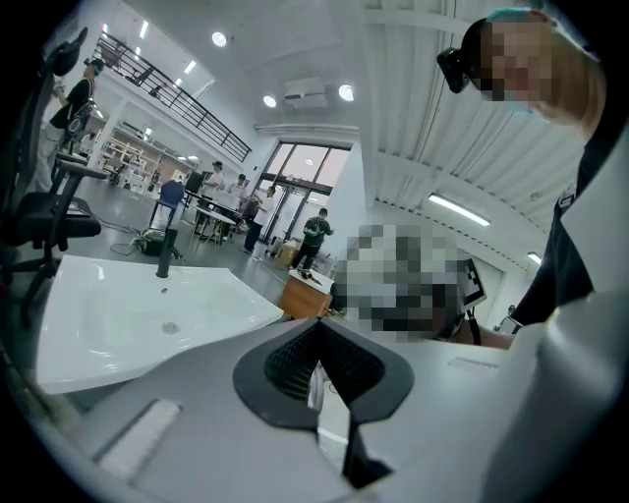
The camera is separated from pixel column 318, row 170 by 467.5 cm.
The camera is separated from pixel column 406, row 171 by 196.4 cm.
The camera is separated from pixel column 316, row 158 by 477.0 cm.
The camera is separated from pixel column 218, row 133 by 383.1 cm.
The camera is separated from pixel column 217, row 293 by 50.1 cm.
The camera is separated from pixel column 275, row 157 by 534.0 cm.
